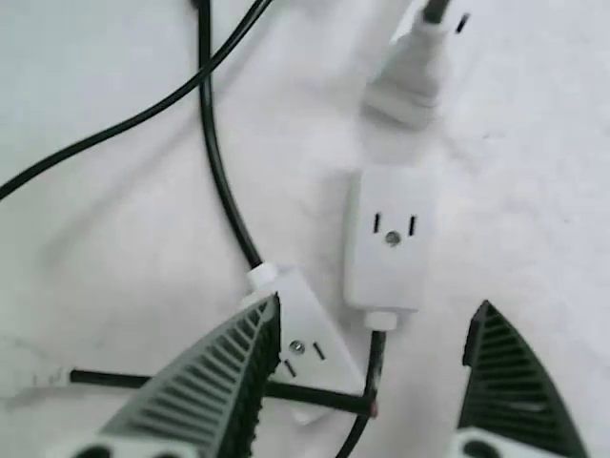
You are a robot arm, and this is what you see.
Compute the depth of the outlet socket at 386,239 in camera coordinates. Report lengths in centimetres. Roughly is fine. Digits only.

14

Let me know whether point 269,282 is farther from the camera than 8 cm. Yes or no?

yes

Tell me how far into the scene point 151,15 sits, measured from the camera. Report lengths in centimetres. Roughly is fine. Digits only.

14

